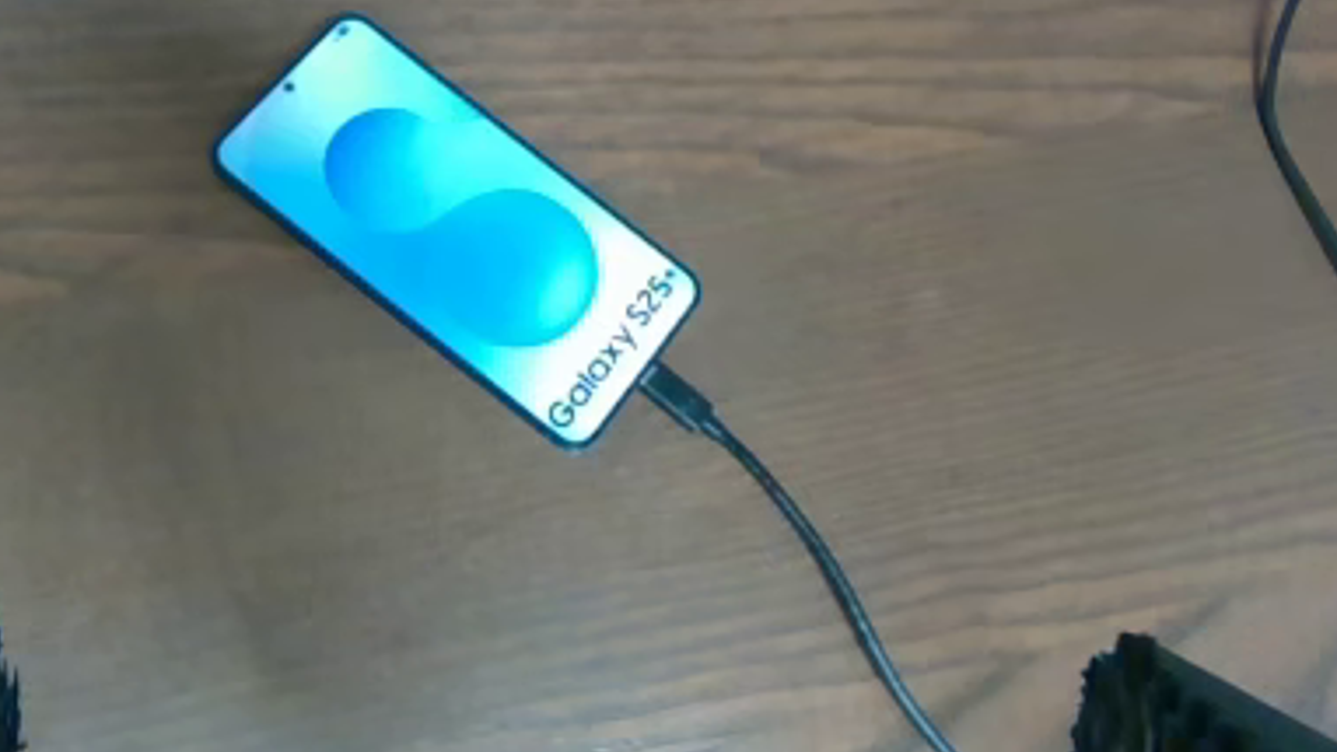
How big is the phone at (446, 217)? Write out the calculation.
Actual size ≈ 15.5 cm
Edge pixels: (276, 84), (643, 371)
Apparent size = sqrt((643 - 276)^2 + (371 - 84)^2) = 466 px
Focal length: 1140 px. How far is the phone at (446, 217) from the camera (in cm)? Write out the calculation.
Depth = focal length * actual size / apparent size = 1140 * 15.5 / 466 = 37.9 cm
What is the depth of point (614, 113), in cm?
40.9
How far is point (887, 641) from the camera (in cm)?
36.8
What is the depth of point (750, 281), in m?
0.398
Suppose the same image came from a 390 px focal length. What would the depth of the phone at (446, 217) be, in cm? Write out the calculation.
Depth = focal length * actual size / apparent size = 390 * 15.5 / 466 = 13.0 cm
